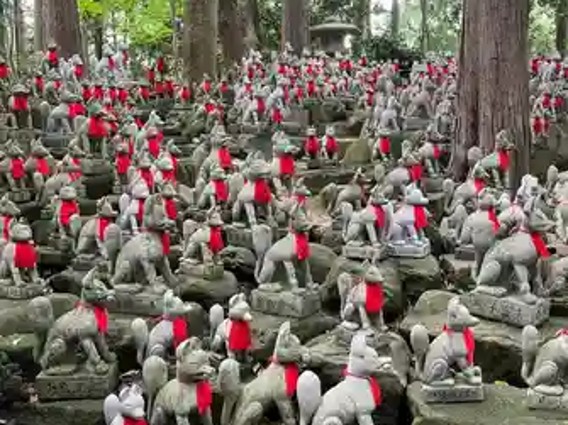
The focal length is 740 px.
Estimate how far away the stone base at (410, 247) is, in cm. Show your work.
Edges: (386, 250), (430, 248)
Real size ≈ 39.8 cm
Size in pixels = √((430 − 386)² + (250 − 248)²) = 44 px
Distance from the camera = focal length × real size / size in pixels = 740 × 39.8 / 44 = 669.4 cm
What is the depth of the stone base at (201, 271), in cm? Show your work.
Edges: (178, 267), (225, 271)
Real size ≈ 39.1 cm
Size in pixels = √((225 − 178)² + (271 − 267)²) = 47 px
Distance from the camera = focal length × real size / size in pixels = 740 × 39.1 / 47 = 615.6 cm
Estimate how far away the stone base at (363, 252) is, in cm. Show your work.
Edges: (342, 249), (384, 253)
Real size ≈ 36.5 cm
Size in pixels = √((384 − 342)² + (253 − 249)²) = 42 px
Distance from the camera = focal length × real size / size in pixels = 740 × 36.5 / 42 = 643.1 cm
